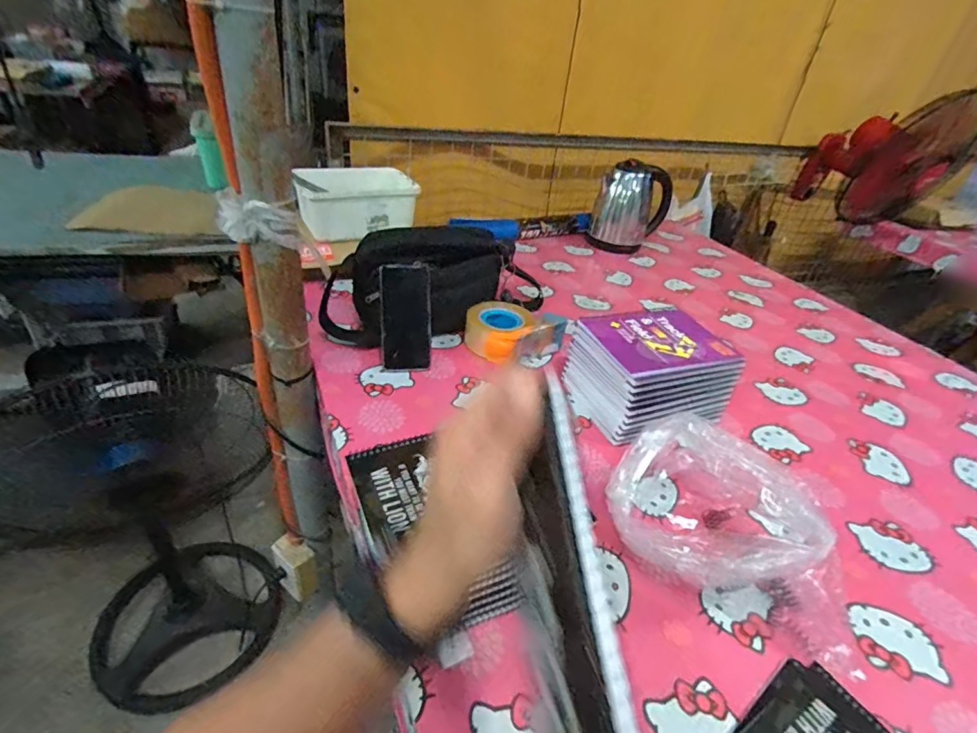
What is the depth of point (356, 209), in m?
0.95
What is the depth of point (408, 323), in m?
0.76
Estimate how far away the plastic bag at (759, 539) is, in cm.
51.8
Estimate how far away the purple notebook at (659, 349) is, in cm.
70.8
